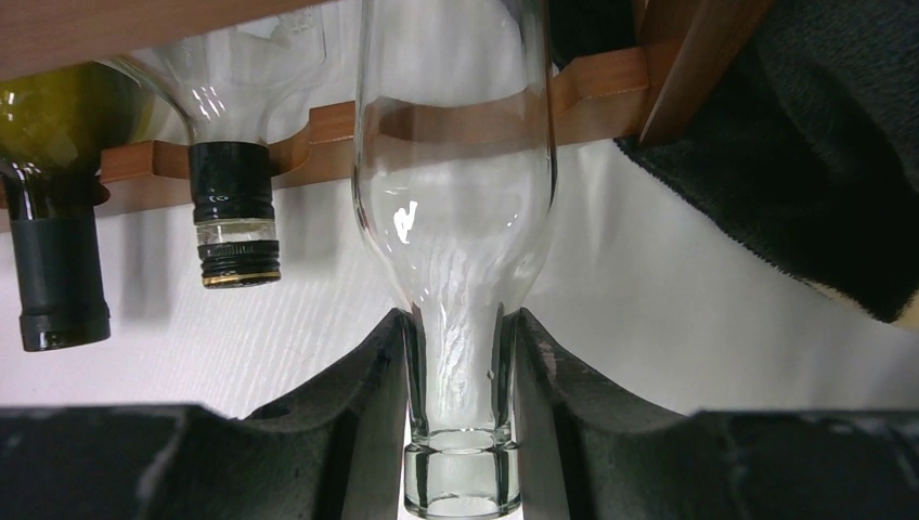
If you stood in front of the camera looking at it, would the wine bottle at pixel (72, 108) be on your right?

yes

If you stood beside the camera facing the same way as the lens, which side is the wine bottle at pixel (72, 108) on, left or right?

left

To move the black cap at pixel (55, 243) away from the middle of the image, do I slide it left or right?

left

